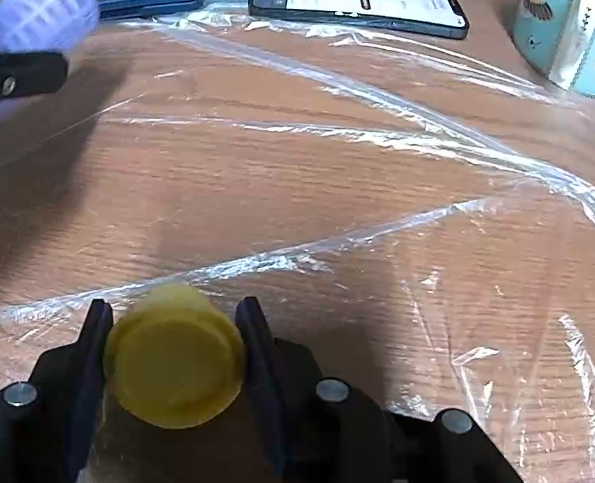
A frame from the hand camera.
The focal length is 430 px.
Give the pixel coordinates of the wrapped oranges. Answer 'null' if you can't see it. null
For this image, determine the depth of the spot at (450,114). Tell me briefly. The camera is 20 cm from the spot at (450,114).
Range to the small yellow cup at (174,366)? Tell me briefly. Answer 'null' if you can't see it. The depth is 9 cm.
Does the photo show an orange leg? no
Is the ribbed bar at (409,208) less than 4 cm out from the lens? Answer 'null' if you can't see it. null
